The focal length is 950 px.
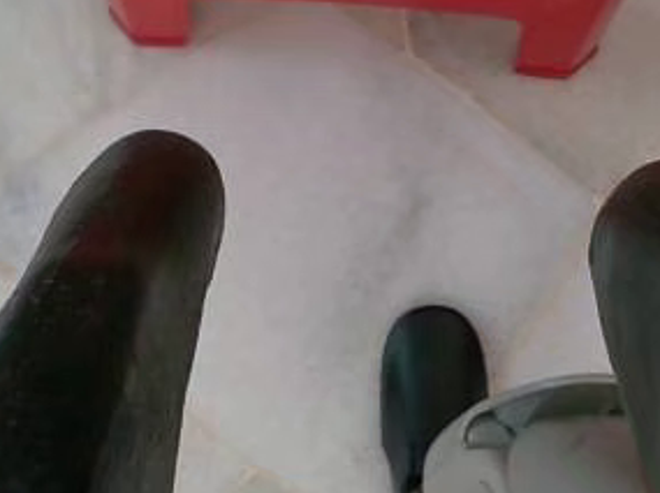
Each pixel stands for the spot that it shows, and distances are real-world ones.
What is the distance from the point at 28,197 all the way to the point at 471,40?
1.070 feet

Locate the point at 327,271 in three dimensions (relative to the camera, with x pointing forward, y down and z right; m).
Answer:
(0.647, 0.017, -0.001)

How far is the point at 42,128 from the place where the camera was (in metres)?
0.654

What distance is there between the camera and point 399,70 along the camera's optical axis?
0.653 meters

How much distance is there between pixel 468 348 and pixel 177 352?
21.39 inches

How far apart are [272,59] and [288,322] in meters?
0.183

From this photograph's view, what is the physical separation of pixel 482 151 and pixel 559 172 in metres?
0.055

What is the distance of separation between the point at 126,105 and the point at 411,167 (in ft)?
0.665

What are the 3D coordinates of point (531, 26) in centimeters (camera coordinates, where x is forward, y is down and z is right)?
(57.2, -13.6, 12.5)

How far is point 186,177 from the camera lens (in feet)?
0.318

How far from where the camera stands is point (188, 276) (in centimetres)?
9.5

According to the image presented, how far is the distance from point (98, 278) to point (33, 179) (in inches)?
24.01

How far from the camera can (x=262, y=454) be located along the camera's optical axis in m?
0.642

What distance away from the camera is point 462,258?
0.646 metres

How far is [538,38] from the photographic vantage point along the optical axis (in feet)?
1.936

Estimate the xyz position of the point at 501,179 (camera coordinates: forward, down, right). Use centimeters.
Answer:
(64.9, -4.7, 11.8)

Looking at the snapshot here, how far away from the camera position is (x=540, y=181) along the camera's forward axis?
0.649 metres

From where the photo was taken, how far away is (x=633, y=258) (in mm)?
95
